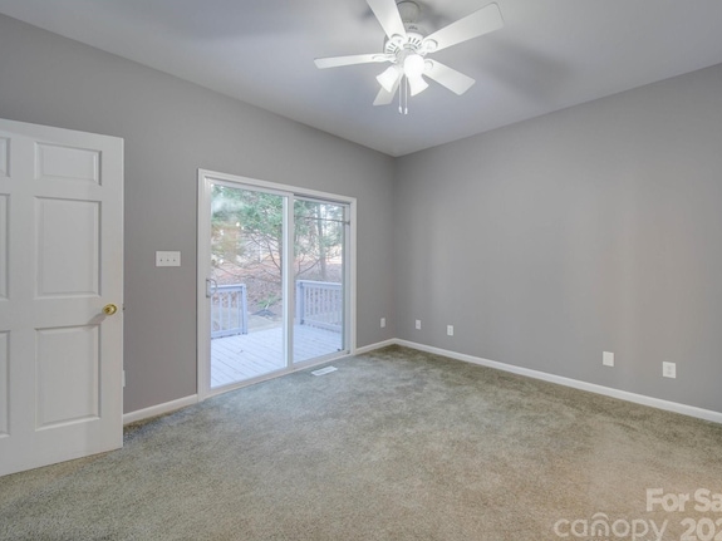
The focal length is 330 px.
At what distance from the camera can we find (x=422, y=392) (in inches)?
123

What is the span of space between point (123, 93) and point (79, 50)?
33 cm

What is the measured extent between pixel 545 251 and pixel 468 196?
1.11 m

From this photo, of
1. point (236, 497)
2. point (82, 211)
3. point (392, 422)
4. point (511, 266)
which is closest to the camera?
point (236, 497)

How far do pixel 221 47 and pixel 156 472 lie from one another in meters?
2.81

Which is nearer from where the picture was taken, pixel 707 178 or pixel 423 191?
pixel 707 178

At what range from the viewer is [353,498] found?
1781mm

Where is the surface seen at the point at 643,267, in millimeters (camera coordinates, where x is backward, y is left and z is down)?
(-2761, -2462, -27)

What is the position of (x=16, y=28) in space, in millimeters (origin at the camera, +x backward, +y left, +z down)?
(-2165, 2202, -1562)

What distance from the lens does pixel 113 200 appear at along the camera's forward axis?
7.36 feet

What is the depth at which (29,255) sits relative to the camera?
6.73 ft

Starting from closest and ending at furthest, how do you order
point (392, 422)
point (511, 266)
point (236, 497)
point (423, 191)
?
point (236, 497) → point (392, 422) → point (511, 266) → point (423, 191)

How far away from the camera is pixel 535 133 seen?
336 centimetres

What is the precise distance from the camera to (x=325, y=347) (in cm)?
427

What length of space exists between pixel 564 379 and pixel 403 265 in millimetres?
2341

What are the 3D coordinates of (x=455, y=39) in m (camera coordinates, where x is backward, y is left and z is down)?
(-1.76, -0.52, -1.28)

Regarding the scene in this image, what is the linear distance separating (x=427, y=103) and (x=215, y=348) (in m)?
3.64

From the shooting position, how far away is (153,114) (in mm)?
2698

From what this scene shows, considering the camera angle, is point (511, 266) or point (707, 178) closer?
point (707, 178)

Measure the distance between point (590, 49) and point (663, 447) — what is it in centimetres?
280

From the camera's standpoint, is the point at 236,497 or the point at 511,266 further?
the point at 511,266

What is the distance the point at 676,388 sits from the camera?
2.64 meters

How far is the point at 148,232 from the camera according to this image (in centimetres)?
270
